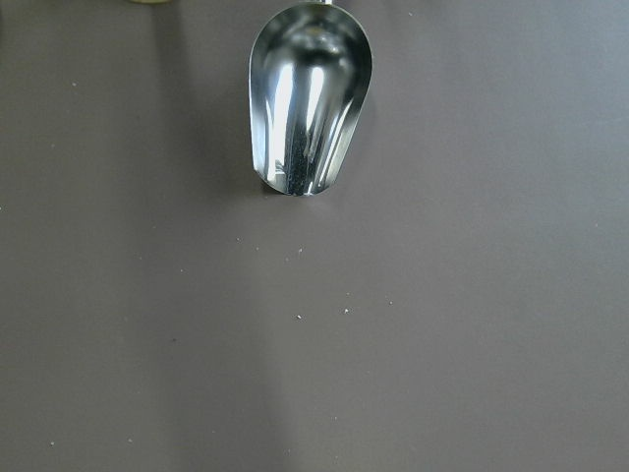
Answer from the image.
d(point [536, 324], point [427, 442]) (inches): 5.2
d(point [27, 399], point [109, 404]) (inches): 2.8
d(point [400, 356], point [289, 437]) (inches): 4.4
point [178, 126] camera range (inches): 15.5
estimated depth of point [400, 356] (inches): 14.8
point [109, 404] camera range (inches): 14.9
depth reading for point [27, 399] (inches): 14.9
